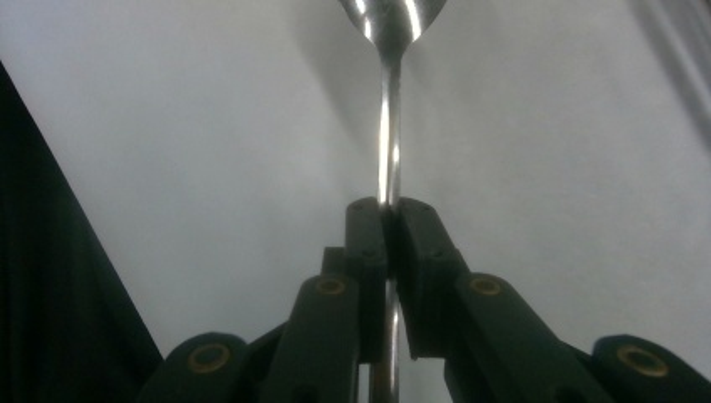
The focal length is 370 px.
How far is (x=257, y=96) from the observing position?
0.14 meters

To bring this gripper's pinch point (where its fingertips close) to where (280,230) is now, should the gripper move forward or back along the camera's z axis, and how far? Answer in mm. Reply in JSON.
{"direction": "forward", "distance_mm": 23}

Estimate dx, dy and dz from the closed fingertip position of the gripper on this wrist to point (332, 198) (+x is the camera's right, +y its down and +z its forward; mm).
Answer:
(-17, -10, 23)

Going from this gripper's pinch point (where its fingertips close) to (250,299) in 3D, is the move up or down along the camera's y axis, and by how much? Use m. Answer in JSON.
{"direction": "down", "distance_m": 0.028}

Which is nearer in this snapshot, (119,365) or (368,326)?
(368,326)

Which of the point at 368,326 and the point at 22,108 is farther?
the point at 22,108

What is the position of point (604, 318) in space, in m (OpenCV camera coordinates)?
(0.096, 0.044, 0.138)

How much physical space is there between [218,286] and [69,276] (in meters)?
0.06

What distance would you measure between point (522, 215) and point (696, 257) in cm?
7.0

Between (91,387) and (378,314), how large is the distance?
125 millimetres

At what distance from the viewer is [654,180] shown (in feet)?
0.46

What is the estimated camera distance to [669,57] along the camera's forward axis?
0.14 metres

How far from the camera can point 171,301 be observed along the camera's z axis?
134mm

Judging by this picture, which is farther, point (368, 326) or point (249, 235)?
point (249, 235)

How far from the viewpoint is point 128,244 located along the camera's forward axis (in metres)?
0.13

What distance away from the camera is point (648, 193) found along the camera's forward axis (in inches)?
5.46

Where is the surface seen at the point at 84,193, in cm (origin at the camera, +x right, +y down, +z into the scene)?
(-9.9, -0.3, 13.2)

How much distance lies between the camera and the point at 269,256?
135 mm

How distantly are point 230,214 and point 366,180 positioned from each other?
52mm

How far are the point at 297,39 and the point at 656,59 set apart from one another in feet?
0.45

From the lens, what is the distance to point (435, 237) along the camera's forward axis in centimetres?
7.9

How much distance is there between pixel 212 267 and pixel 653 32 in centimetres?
19.0

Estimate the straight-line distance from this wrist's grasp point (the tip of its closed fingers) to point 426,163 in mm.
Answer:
38

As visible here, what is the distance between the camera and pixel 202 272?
0.440 feet

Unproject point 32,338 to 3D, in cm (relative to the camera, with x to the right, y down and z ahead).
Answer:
(-11.7, 4.9, 13.2)
